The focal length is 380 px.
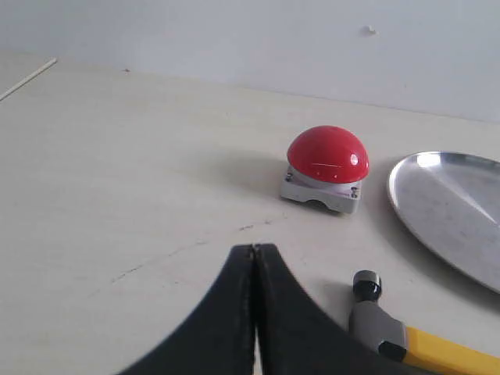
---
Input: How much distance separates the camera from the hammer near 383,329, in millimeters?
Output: about 279 mm
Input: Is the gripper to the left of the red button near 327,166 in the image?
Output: yes
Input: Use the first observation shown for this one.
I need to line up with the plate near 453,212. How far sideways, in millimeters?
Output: right: 238 mm
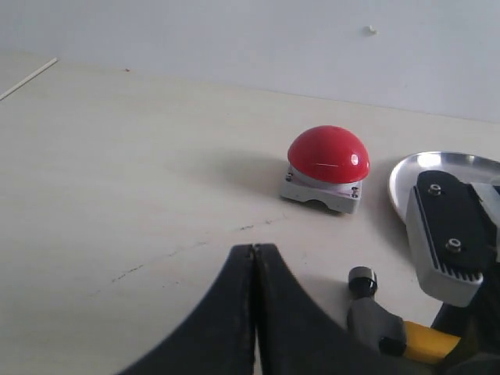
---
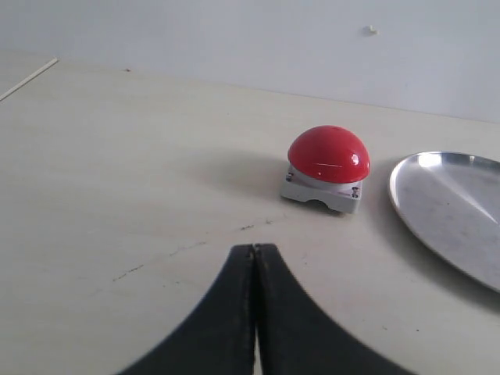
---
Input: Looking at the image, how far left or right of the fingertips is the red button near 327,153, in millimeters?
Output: right: 83 mm
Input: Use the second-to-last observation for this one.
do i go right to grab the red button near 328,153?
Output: yes
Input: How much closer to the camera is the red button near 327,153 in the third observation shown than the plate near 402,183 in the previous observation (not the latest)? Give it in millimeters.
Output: 70 mm
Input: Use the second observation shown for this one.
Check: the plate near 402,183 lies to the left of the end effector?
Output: no
